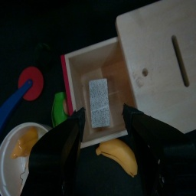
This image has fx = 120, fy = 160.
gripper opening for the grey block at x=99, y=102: 3.5 cm.
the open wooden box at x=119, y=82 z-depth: 27.9 cm.
